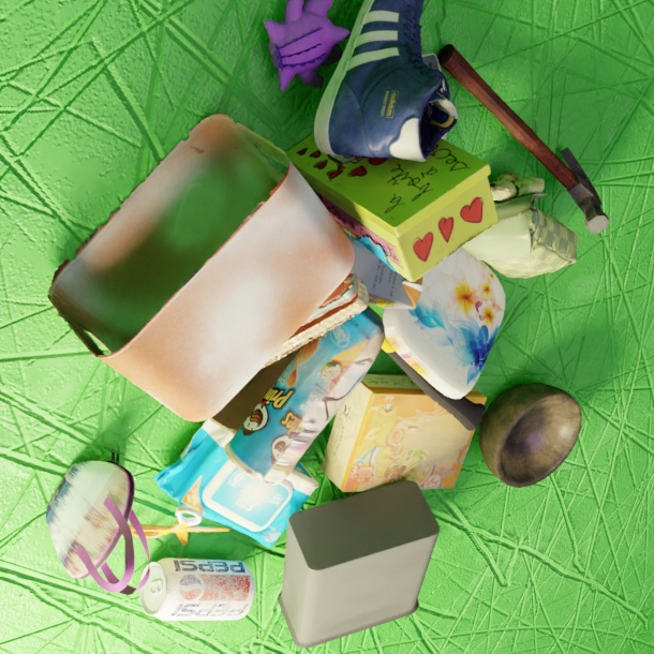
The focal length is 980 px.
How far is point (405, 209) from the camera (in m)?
0.984
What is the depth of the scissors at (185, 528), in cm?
120.5
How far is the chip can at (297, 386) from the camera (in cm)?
111.1
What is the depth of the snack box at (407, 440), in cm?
131.6
